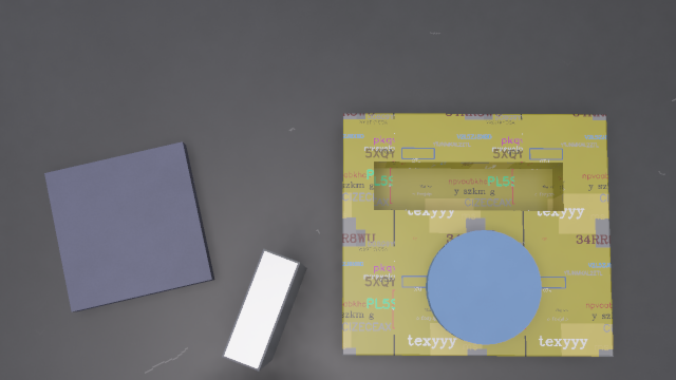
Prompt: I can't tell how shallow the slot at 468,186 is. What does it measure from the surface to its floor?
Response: 0.8 in

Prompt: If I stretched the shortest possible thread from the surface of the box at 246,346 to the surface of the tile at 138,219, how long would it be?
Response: 0.9 in

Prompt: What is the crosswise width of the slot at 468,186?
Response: 0.8 in

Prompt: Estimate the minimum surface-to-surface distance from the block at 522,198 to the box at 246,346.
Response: 0.6 in

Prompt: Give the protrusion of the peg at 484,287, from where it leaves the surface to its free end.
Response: 0.4 in

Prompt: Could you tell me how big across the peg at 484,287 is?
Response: 1.8 in

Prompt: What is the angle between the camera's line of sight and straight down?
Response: 7 deg

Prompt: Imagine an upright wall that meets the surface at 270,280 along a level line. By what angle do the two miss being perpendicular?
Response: 0 deg

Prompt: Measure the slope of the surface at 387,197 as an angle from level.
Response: 0 deg

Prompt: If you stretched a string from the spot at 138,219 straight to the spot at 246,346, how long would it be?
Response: 3.7 in

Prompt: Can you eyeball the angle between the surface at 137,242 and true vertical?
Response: 90 deg

